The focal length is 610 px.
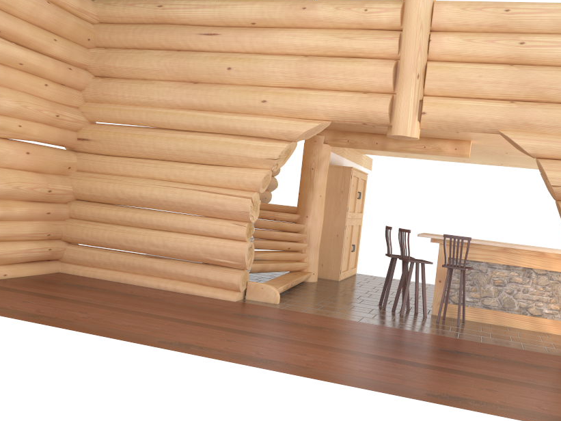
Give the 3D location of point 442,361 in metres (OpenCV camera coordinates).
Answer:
(1.77, 1.65, 6.60)

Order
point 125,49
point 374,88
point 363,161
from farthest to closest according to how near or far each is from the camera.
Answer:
1. point 363,161
2. point 125,49
3. point 374,88

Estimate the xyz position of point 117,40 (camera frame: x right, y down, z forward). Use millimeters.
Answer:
(-2596, -2713, 9722)

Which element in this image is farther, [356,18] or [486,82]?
[356,18]

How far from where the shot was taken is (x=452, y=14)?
317 inches

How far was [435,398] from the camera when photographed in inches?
205

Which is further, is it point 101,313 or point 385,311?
point 385,311

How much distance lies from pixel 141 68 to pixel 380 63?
12.2 feet

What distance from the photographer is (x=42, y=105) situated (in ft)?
29.3

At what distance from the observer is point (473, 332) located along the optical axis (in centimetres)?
850

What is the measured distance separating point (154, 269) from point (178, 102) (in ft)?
8.49

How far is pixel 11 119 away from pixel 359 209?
7968 millimetres

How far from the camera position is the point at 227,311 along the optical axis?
26.6 ft

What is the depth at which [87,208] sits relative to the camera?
9.76 meters

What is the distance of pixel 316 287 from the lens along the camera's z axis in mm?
11334

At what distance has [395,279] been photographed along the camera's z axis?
1406cm

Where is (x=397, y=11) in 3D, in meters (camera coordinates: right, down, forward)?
(1.61, -2.73, 8.28)

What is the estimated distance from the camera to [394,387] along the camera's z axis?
17.8 feet

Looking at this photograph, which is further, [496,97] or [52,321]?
[496,97]

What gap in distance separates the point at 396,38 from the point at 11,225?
19.8 ft

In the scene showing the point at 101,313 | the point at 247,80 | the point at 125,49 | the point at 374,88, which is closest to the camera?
the point at 101,313

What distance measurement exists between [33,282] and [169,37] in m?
4.16

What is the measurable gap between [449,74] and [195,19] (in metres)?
3.95
